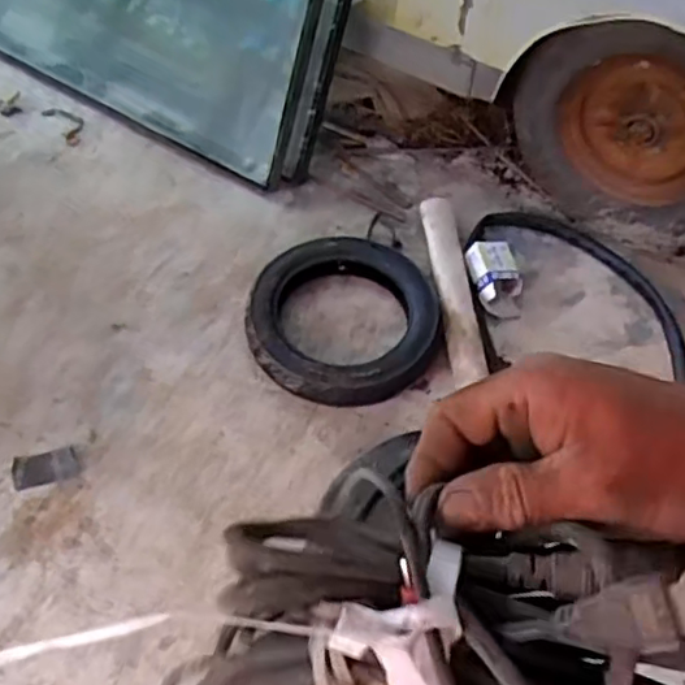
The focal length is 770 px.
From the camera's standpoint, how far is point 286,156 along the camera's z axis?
1657 millimetres

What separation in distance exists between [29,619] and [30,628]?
13 mm

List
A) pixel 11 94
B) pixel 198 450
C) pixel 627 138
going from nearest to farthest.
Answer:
pixel 198 450 < pixel 627 138 < pixel 11 94

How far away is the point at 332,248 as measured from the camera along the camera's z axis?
1492 millimetres

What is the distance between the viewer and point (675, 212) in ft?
5.007

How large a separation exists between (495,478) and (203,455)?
1068 mm

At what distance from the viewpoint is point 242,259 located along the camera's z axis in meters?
1.631

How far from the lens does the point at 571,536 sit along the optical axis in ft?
0.885

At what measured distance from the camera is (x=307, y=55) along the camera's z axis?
1.614 m

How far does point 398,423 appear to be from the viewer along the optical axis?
1346 millimetres

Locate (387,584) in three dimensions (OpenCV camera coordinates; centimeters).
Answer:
(1.7, 8.9, 28.6)

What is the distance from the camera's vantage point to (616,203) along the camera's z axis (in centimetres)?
155.7

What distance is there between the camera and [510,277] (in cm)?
145.4

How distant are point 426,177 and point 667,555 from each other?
1457 mm

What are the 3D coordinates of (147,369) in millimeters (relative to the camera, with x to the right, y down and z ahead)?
(-358, 50, 1411)

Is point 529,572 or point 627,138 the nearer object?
point 529,572

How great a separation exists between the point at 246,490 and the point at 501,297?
599 mm

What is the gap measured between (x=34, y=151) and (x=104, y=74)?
1.012 meters

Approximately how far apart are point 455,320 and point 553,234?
0.349 metres

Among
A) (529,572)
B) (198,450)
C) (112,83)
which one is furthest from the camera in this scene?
(112,83)

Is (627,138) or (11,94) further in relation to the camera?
(11,94)

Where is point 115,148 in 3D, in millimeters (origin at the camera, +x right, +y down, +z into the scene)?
(-536, -456, 1797)

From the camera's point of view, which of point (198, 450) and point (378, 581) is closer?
point (378, 581)
